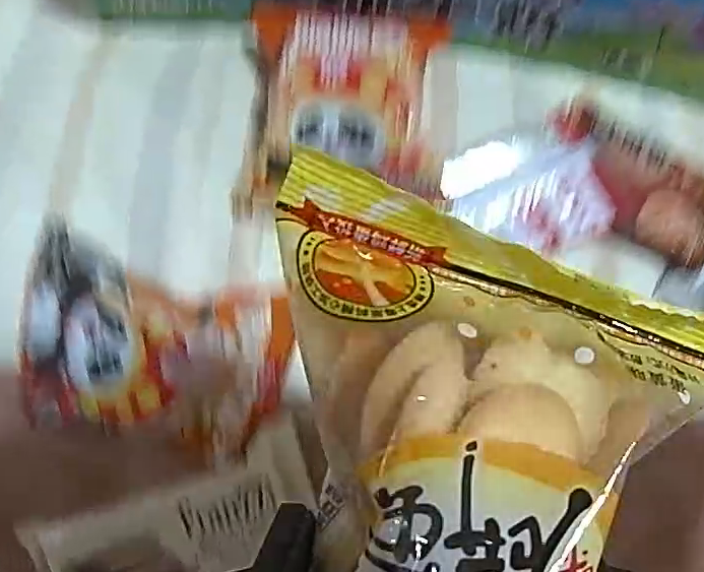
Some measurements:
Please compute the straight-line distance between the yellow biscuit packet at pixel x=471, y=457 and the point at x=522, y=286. approx. 3.2 cm
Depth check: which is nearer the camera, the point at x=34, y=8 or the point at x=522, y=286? the point at x=522, y=286
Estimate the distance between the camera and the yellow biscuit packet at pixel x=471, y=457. approx. 8.3 cm
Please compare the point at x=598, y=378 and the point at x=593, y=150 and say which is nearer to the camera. the point at x=598, y=378
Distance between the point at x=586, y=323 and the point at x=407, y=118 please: approx. 17.8 cm
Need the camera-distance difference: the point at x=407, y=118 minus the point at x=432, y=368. approx. 16.3 cm
